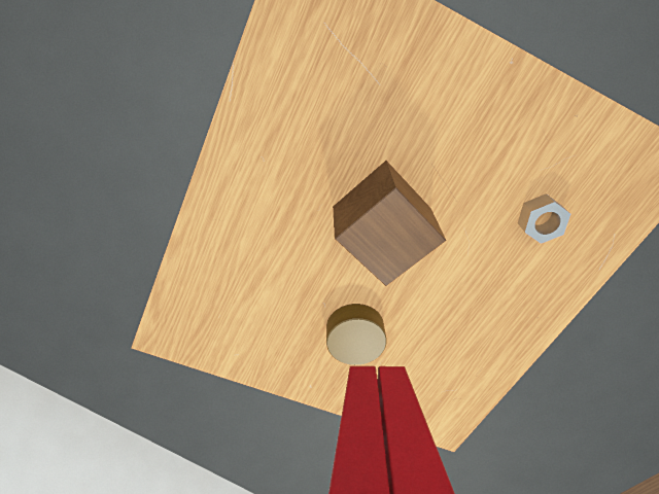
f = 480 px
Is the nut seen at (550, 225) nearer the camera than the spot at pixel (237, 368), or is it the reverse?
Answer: the nut seen at (550, 225)
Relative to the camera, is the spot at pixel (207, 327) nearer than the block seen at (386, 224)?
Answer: no
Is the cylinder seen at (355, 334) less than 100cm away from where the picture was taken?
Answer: yes
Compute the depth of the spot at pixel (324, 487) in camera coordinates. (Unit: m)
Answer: ~0.569m
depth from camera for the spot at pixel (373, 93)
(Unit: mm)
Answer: ~348mm
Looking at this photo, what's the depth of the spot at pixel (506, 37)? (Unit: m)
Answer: ~0.331m
